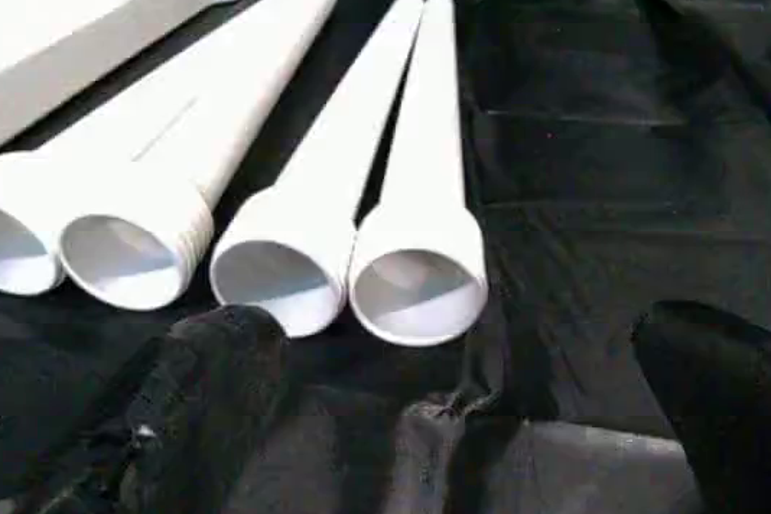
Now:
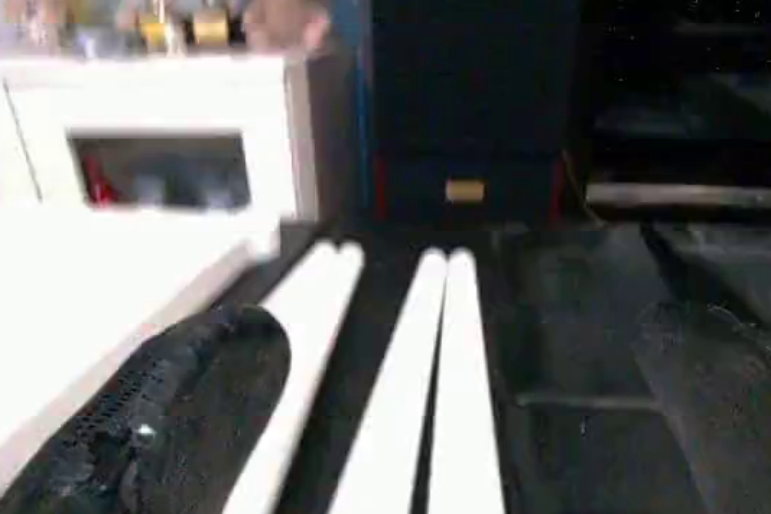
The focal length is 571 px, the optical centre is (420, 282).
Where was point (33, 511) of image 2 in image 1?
on the gripper
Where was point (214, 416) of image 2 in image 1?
on the gripper
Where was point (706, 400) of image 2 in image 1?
on the gripper
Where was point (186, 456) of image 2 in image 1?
on the gripper
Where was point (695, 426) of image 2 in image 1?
on the gripper
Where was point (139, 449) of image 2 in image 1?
on the gripper
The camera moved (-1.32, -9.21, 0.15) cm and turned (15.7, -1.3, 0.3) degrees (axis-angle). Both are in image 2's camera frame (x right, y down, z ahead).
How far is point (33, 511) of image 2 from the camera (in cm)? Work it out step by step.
In image 1: it moves with the camera, so can't triangulate
Estimated depth ≈ 5.5 cm
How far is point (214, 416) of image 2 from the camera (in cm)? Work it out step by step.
In image 1: it moves with the camera, so can't triangulate
Estimated depth ≈ 8.0 cm
